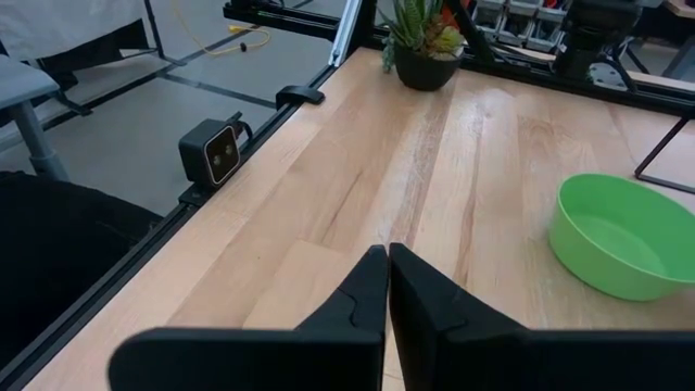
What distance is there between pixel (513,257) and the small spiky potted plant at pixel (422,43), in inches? 12 inches
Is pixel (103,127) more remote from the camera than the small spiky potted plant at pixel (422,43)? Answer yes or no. yes
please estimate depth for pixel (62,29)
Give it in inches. 65 inches
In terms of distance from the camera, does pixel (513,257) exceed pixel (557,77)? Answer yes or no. no
